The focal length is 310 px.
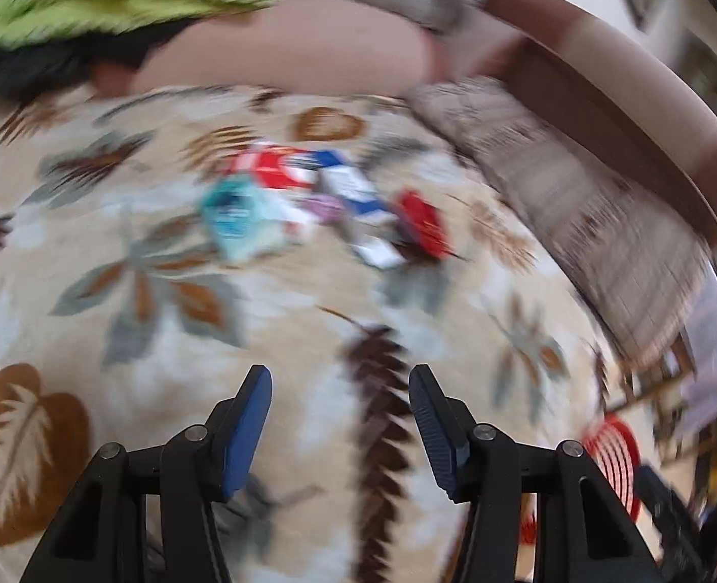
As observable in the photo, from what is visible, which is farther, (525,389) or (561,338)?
(561,338)

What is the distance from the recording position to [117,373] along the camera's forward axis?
0.490 feet

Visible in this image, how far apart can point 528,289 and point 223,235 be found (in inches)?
14.36

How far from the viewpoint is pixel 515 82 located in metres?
0.636

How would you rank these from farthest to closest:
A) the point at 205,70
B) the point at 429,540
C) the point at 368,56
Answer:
1. the point at 368,56
2. the point at 205,70
3. the point at 429,540

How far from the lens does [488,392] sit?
0.255 meters

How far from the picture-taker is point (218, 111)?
0.346 m

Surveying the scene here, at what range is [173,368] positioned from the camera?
170 millimetres

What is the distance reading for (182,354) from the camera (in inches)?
7.01

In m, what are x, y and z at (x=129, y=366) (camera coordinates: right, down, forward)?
(-0.145, 0.048, 0.156)

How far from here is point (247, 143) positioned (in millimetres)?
324

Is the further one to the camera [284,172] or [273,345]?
[284,172]

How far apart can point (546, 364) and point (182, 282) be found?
0.375 meters

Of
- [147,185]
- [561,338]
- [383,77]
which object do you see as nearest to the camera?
[147,185]

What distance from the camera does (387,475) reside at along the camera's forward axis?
18.3 centimetres

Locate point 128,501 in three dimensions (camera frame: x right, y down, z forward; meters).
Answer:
(-0.054, 0.051, 0.046)

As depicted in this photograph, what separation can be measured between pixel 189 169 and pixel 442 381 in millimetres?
311

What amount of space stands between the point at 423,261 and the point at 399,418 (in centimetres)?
17.3

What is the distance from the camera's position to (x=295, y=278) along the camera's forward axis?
25.1cm

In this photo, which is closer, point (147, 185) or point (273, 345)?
point (273, 345)

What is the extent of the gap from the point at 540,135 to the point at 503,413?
63.3 centimetres

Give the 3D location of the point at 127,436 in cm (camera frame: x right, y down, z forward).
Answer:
(-13.5, 8.6, 13.1)

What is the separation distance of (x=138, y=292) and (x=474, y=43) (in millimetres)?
892
